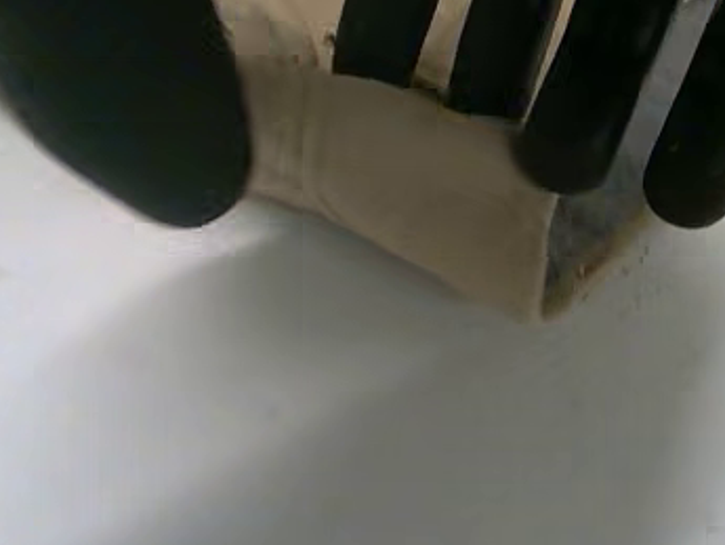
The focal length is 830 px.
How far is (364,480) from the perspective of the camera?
4.96 inches

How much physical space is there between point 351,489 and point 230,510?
1.8 centimetres

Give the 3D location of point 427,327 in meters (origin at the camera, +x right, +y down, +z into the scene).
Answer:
(0.012, 0.009, 0.146)

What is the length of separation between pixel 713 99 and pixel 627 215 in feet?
0.216

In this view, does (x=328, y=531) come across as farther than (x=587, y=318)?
No

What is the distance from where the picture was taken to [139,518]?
0.384ft

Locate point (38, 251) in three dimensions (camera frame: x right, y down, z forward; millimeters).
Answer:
(-53, -4, 141)

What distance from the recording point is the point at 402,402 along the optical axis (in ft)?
0.444

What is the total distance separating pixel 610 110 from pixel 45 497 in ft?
0.313

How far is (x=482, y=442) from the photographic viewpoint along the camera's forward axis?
134 millimetres

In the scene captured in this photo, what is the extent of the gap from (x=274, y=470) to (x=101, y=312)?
0.038 m

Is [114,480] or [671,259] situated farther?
[671,259]

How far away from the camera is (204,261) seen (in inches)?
5.76

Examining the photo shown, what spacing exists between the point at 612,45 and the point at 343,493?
76 mm

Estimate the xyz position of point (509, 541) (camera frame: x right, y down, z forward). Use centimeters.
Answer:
(2.2, 4.0, 12.4)

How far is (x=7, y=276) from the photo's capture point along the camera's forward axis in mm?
138

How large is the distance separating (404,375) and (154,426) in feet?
0.131

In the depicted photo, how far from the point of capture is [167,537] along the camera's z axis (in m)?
0.116

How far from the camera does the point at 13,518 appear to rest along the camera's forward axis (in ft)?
0.375

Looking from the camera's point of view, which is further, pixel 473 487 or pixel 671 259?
pixel 671 259

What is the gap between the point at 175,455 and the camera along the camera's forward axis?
12.3 centimetres
